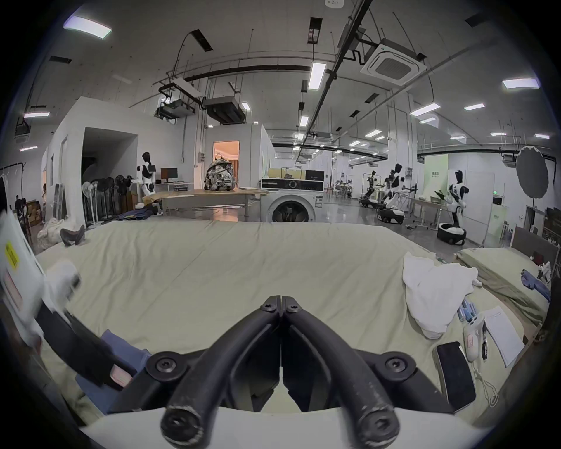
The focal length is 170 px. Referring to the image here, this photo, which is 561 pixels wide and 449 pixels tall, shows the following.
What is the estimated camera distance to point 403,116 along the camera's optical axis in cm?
448.1

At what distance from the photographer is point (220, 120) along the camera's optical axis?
207.06 inches

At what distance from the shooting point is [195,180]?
5.642 metres

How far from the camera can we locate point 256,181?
637.1 cm

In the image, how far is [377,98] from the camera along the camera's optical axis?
5.269 m

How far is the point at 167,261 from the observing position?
47.8 cm

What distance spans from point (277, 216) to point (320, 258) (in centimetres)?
108.3

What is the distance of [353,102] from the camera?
6.201 meters

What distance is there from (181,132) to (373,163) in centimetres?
837.2

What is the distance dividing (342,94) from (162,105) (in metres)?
7.341

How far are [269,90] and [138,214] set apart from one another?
7628mm

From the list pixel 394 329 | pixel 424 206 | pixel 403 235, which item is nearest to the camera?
pixel 394 329

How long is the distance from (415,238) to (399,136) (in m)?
4.765

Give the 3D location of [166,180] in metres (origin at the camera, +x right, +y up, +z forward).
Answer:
(-3.810, 1.489, 4.623)

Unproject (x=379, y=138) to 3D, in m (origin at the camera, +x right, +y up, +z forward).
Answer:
(4.915, 4.233, 6.537)

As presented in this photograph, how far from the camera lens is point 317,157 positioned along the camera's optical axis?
7380 mm

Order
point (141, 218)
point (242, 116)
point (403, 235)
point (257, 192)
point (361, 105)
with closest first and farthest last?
point (141, 218)
point (257, 192)
point (403, 235)
point (242, 116)
point (361, 105)

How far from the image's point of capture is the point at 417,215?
441.7 cm

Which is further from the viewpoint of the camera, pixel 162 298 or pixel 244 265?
pixel 244 265

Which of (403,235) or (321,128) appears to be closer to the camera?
(403,235)

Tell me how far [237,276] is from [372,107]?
30.989 feet

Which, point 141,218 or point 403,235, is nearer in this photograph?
point 141,218

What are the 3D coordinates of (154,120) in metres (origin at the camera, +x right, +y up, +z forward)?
(-4.160, 3.450, 3.724)
